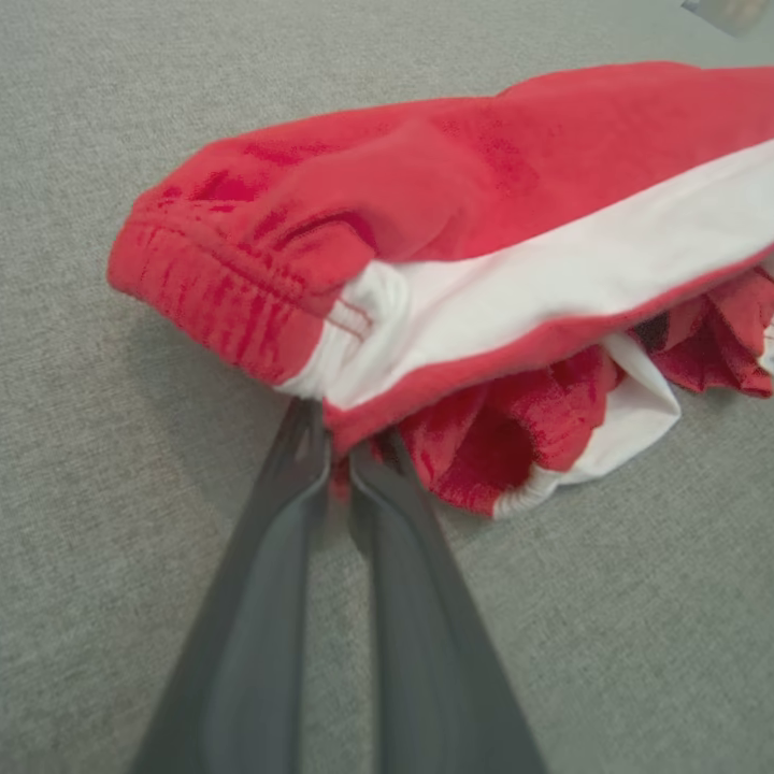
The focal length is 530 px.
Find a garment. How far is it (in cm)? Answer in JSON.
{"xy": [468, 264], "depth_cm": 10.2}
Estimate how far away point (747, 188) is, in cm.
11.8
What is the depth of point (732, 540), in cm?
16.8
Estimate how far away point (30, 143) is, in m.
0.181
